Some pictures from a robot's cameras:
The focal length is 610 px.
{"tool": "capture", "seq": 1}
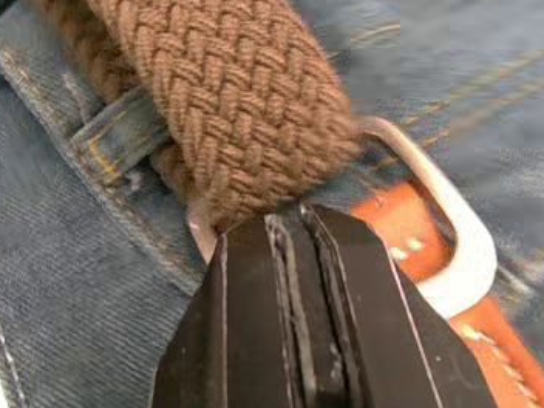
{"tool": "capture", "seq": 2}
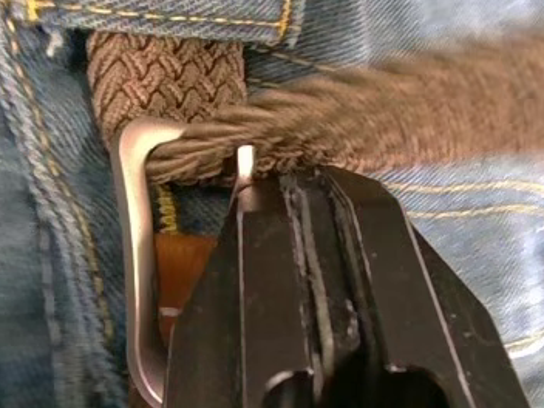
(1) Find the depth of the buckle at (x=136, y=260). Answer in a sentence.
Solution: The distance between the lens and the buckle at (x=136, y=260) is 0.090m.
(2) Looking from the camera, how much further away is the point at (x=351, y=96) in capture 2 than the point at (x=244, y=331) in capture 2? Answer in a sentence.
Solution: Seen from the camera, the point at (x=351, y=96) in capture 2 lies further off than the point at (x=244, y=331) in capture 2 by about 0.042m.
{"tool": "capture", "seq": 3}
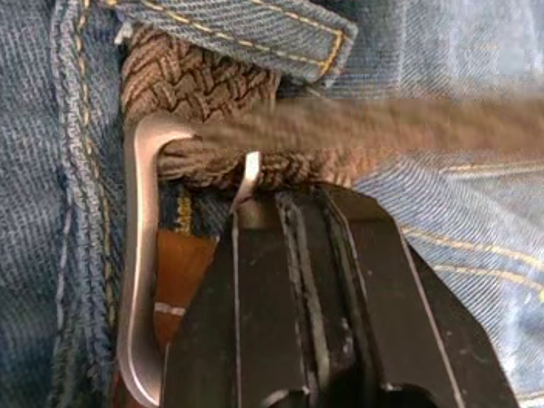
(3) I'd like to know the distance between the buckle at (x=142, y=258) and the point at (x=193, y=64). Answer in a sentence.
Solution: Taking depth into account, the buckle at (x=142, y=258) and the point at (x=193, y=64) are 0.032m apart.
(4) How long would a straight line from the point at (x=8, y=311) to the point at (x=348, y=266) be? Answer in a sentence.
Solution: distance from the point at (x=8, y=311) to the point at (x=348, y=266) is roughly 0.045m
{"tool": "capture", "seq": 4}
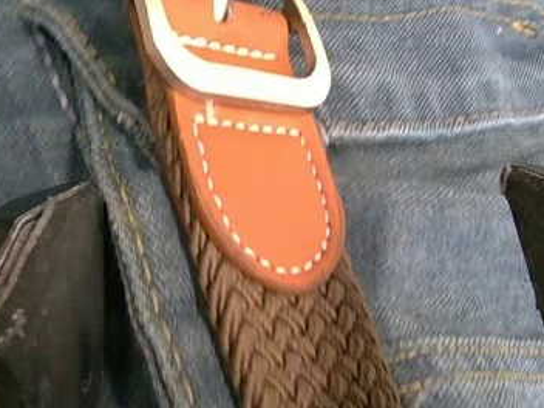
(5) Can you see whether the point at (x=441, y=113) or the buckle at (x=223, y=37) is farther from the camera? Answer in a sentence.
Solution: Of the pair the point at (x=441, y=113) and the buckle at (x=223, y=37), the one farther out is the point at (x=441, y=113).
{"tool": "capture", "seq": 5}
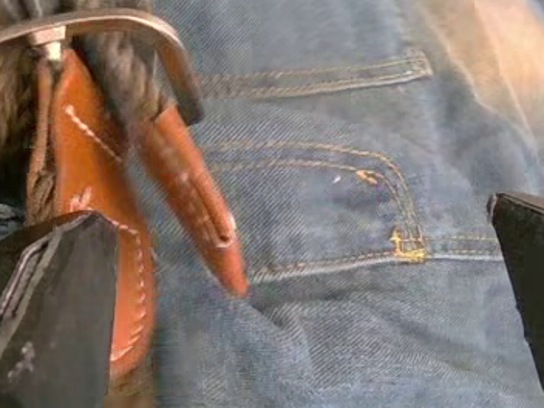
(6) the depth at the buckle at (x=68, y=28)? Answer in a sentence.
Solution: Along the camera's viewing axis, the buckle at (x=68, y=28) is 0.107m out.
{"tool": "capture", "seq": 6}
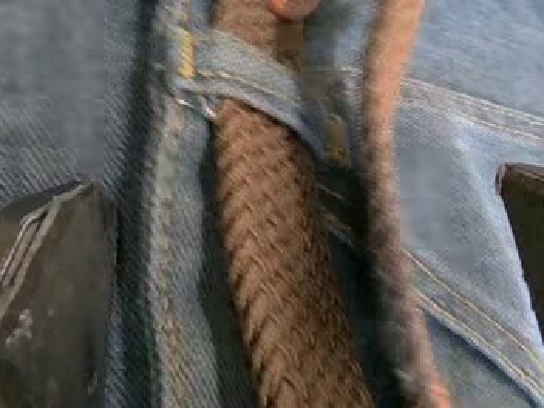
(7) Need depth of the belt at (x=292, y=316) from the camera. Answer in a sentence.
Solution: The belt at (x=292, y=316) sits 0.095m from the camera.
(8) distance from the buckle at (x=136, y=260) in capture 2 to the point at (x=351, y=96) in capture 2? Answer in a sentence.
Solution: The segment joining the buckle at (x=136, y=260) in capture 2 and the point at (x=351, y=96) in capture 2 has a length of 0.044m.
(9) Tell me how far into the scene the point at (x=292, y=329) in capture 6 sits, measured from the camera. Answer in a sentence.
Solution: The image puts the point at (x=292, y=329) in capture 6 at a depth of 0.094m.
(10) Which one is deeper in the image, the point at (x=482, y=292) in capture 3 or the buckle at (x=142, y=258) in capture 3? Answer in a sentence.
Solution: Of the buckle at (x=142, y=258) in capture 3 and the point at (x=482, y=292) in capture 3, the more distant from the viewpoint is the point at (x=482, y=292) in capture 3.
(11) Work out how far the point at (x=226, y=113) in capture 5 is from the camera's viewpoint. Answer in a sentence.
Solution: The estimated depth of the point at (x=226, y=113) in capture 5 from the camera is 0.202m.
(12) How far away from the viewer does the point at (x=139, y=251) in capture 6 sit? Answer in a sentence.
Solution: Seen from the camera, the point at (x=139, y=251) in capture 6 lies at a depth of 0.098m.
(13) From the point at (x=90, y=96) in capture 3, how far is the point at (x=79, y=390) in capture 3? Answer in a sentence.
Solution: A string stretched from the point at (x=90, y=96) in capture 3 to the point at (x=79, y=390) in capture 3 would measure 0.042m.
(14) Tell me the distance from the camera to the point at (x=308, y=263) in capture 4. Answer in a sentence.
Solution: The point at (x=308, y=263) in capture 4 lies at roughly 0.102m from the camera.
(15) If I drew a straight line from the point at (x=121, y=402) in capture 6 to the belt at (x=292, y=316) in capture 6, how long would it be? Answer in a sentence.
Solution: The actual distance between the point at (x=121, y=402) in capture 6 and the belt at (x=292, y=316) in capture 6 is close to 0.029m.
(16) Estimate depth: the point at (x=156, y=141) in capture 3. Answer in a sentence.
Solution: By my estimate, the point at (x=156, y=141) in capture 3 is 0.090m from the camera.
